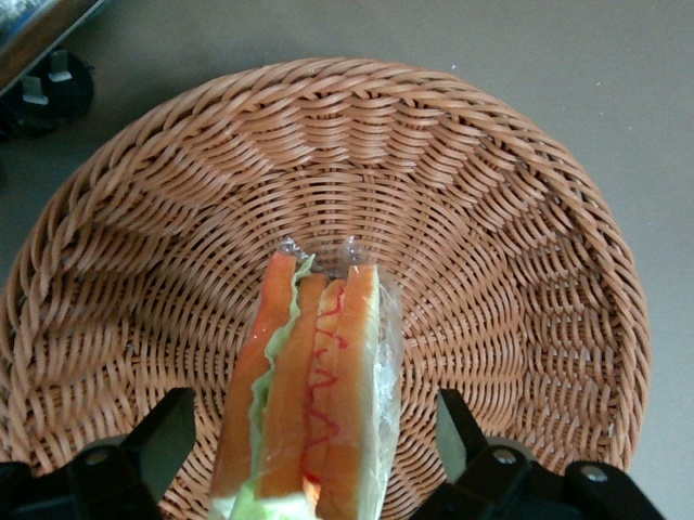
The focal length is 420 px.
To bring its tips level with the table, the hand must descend 7.4 centimetres.
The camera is 22.9 centimetres above the table.
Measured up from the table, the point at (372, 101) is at 4.7 centimetres.
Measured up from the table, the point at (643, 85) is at 0.0 centimetres.
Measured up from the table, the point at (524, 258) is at 2.3 centimetres.
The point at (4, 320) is 5.4 centimetres above the table.
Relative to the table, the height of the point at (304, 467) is 12.6 centimetres.
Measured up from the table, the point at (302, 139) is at 2.6 centimetres.
